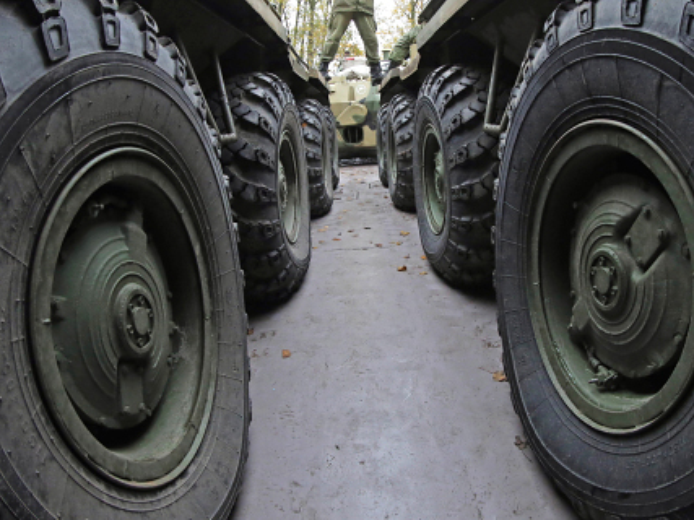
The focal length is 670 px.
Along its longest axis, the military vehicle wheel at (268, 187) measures 3.9 feet.
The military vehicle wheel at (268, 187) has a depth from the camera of 10.9 feet.
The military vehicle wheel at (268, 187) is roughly 1.3 feet across.
